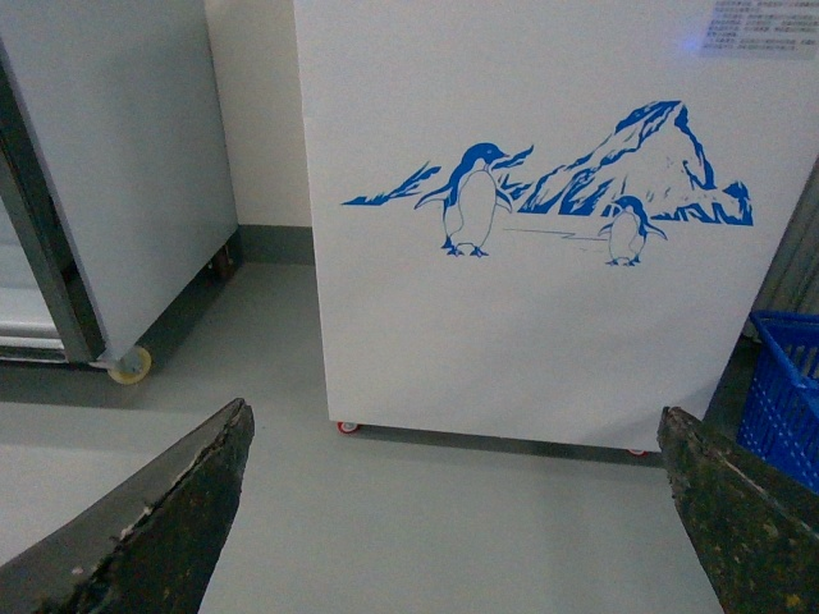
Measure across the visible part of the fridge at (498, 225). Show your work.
Physical span ≈ 48.4 cm
Edges: (314, 225), (785, 225)
Span in pixels = 785 - 314 = 471 px
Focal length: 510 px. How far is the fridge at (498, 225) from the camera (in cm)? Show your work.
Depth = focal length * physical span / span in pixels = 510 * 48.4 / 471 = 52.4 cm
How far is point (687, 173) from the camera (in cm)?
48.8
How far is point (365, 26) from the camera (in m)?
0.464
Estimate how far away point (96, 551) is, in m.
0.061
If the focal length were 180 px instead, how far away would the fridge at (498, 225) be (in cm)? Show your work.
Depth = focal length * physical span / span in pixels = 180 * 48.4 / 471 = 18.5 cm
